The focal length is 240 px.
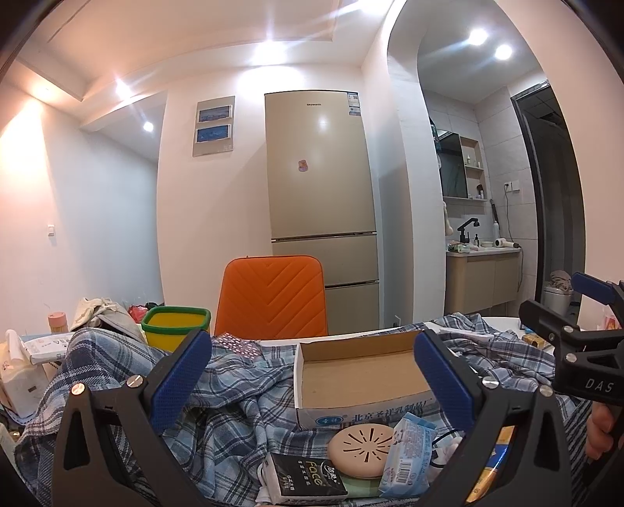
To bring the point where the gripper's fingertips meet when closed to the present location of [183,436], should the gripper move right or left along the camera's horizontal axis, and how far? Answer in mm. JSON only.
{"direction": "left", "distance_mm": 136}

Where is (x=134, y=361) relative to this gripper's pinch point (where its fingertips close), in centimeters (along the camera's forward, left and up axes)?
(2.6, 15.7, -5.5)

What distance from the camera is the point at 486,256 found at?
1299 mm

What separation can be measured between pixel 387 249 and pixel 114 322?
1623 mm

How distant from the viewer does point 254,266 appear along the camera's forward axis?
756mm

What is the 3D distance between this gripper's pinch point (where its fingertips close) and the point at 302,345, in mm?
301

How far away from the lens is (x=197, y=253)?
5.240ft

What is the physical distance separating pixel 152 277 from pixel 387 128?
3435 mm

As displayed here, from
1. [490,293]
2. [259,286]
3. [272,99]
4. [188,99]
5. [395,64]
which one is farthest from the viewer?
[188,99]

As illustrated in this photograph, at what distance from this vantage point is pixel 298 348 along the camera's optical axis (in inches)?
15.10

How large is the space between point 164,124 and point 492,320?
232.5 cm

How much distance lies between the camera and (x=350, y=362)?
0.397m

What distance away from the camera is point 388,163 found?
4.774 feet

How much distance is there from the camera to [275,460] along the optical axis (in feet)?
0.467

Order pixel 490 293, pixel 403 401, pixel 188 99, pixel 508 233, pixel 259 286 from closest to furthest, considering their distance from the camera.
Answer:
pixel 403 401
pixel 259 286
pixel 490 293
pixel 188 99
pixel 508 233

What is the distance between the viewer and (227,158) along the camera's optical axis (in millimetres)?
1553

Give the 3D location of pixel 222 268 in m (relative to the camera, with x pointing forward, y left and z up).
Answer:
(1.626, 0.626, -0.058)

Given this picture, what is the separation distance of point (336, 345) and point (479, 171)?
221.7 cm

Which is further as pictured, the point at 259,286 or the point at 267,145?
the point at 267,145

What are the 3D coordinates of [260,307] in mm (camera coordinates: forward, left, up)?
(732, 159, -148)

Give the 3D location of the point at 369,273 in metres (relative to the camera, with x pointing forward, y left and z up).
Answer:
(1.183, -0.297, -0.066)

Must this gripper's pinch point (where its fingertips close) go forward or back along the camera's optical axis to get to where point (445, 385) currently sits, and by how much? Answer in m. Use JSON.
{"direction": "back", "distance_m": 0.059}

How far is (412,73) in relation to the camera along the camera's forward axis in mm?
1162

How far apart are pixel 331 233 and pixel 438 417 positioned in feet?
3.235

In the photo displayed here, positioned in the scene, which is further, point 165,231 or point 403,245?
point 165,231

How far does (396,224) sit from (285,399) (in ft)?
4.501

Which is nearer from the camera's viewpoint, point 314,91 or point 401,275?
point 314,91
